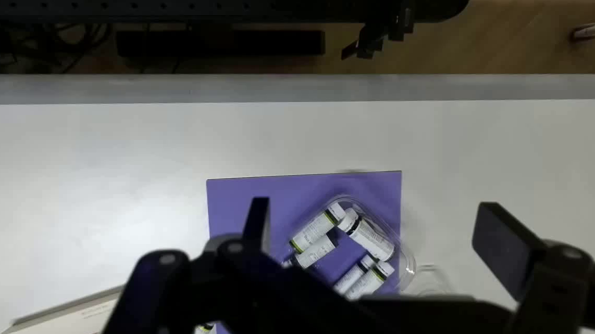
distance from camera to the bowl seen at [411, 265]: 54.1 centimetres
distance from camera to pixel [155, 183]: 48.7 centimetres
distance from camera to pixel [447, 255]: 54.7 centimetres
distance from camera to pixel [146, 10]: 43.9 centimetres
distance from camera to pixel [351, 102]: 49.8 centimetres
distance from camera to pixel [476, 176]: 53.3 centimetres
